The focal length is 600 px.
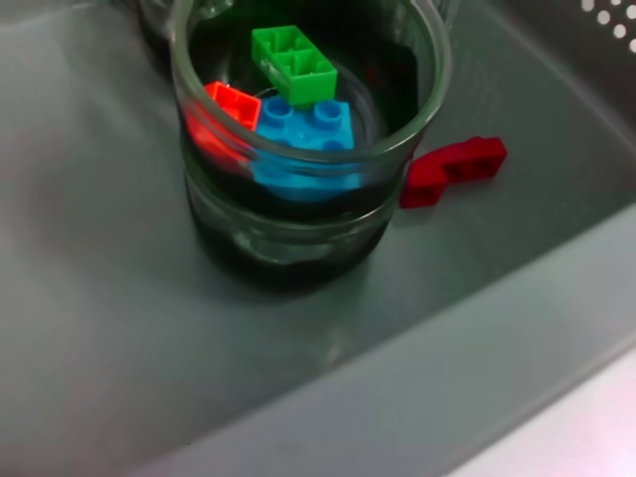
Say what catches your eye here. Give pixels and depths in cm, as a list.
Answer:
- teacup (299, 149): 15.2 cm

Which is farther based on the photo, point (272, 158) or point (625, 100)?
point (625, 100)

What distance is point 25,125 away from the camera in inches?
9.86

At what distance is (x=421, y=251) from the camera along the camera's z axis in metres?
0.242

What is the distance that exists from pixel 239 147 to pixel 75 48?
0.538 feet

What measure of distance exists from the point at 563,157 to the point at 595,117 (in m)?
0.034

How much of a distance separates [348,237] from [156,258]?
7.7 centimetres

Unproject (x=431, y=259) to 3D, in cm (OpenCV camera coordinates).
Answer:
(4.8, 0.7, 24.1)

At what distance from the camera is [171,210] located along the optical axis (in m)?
0.238

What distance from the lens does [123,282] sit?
220 millimetres

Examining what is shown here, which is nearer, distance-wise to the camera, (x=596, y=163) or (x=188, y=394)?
(x=188, y=394)

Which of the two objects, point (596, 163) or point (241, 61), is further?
point (596, 163)

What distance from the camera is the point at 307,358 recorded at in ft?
0.698

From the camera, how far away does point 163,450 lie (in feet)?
0.628

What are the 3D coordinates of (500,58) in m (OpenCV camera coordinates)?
(0.095, -0.093, 0.308)

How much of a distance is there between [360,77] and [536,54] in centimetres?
15.0

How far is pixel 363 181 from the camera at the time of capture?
16.9cm

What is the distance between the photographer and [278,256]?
0.198 metres
